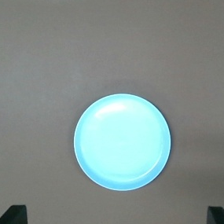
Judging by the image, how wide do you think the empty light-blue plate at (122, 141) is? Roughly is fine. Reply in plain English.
The true width of the empty light-blue plate at (122, 141) is 186 mm.
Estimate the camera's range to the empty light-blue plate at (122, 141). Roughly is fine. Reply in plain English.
The scene depth at the empty light-blue plate at (122, 141) is 596 mm.
